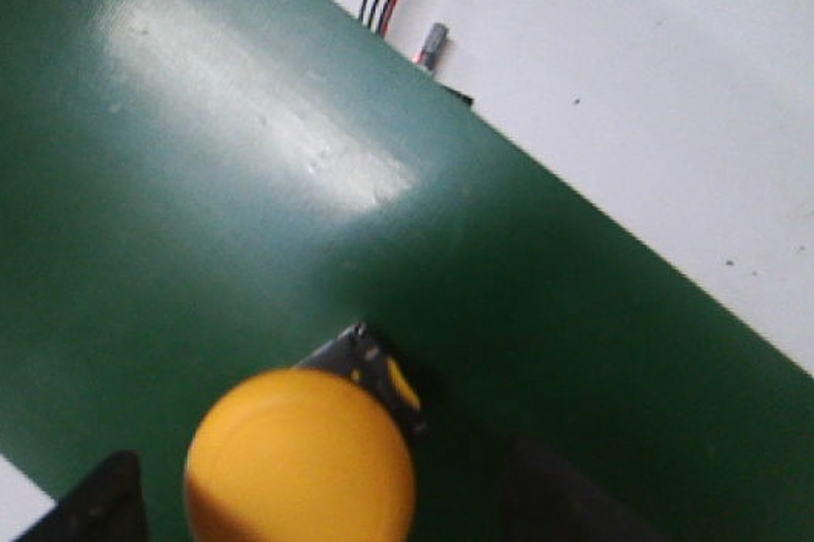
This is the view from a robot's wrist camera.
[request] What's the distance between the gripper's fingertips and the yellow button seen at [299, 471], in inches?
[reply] Around 0.3 in.
